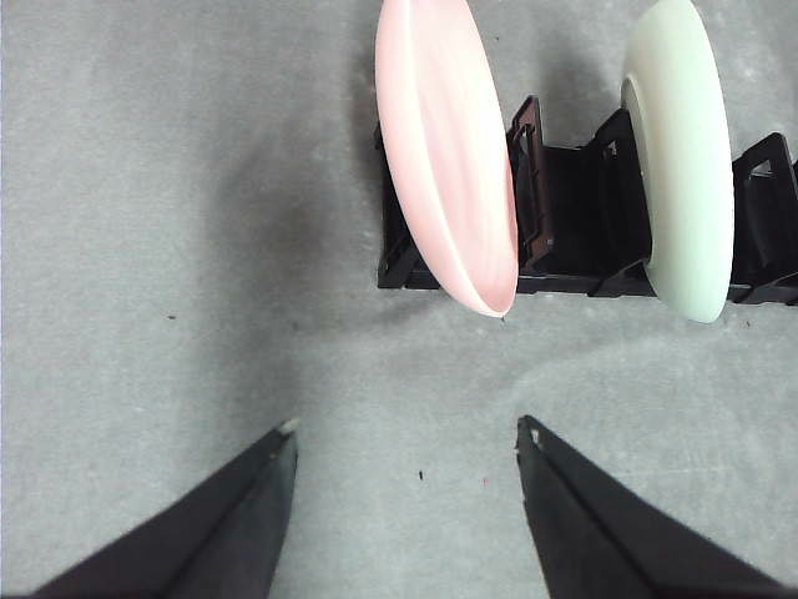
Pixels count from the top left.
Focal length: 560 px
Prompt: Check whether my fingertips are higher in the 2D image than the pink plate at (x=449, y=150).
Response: No.

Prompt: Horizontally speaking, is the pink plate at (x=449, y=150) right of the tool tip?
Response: Yes.

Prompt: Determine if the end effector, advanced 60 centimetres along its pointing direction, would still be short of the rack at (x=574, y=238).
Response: No.

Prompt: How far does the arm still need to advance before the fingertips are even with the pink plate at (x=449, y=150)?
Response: 23.6 centimetres.

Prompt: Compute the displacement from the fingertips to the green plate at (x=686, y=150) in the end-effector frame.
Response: Right by 13.6 centimetres; up by 4.2 centimetres; forward by 18.4 centimetres.

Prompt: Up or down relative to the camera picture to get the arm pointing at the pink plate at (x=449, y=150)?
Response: Up.

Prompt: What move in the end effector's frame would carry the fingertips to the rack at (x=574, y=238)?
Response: Right by 12.3 centimetres; down by 3.5 centimetres; forward by 30.9 centimetres.

